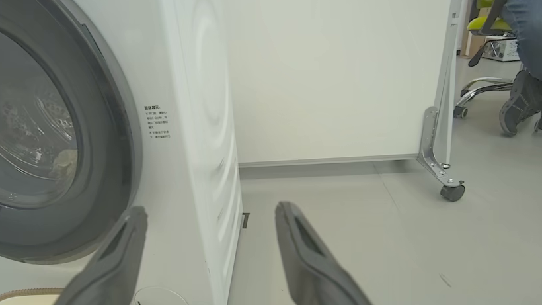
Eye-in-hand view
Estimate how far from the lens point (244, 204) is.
102.5 centimeters.
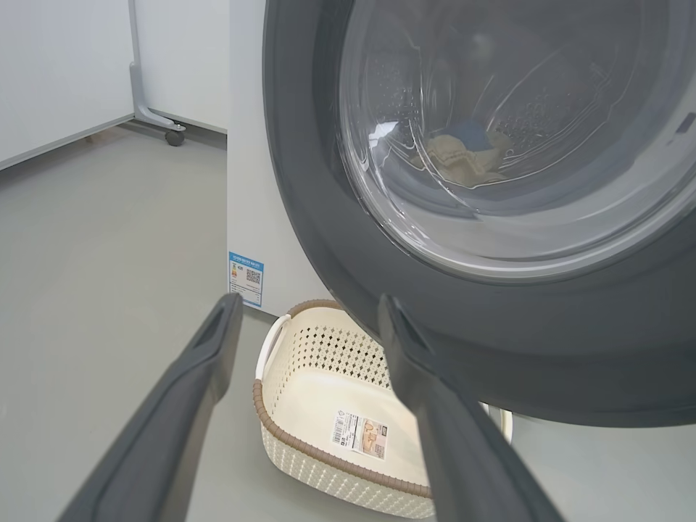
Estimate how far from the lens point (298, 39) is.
33.9 centimeters.
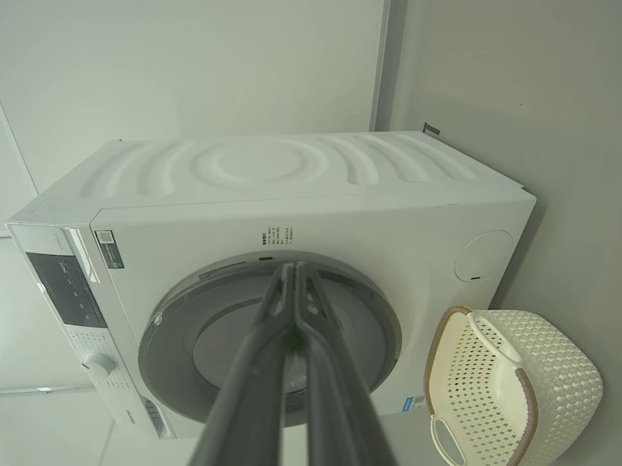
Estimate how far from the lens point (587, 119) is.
45.2 centimeters.
